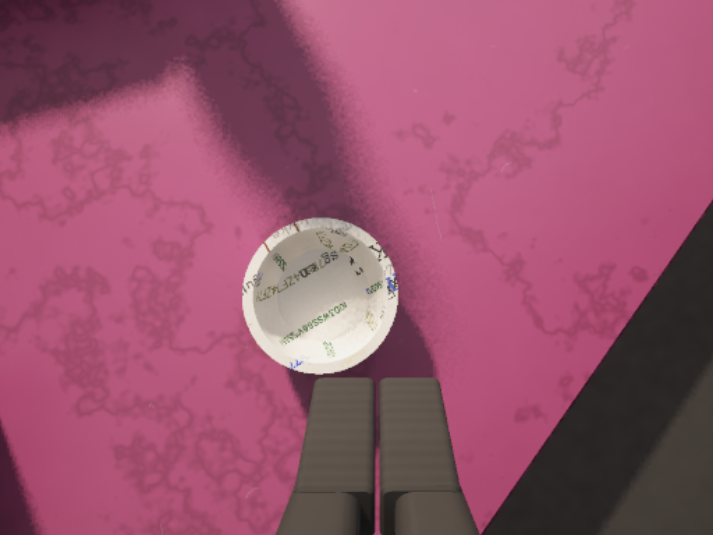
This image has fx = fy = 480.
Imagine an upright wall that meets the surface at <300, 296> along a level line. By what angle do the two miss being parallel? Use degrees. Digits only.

90

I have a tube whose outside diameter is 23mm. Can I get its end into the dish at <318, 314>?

yes

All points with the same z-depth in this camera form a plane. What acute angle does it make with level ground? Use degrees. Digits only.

3

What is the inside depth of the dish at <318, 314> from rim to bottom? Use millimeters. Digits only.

18

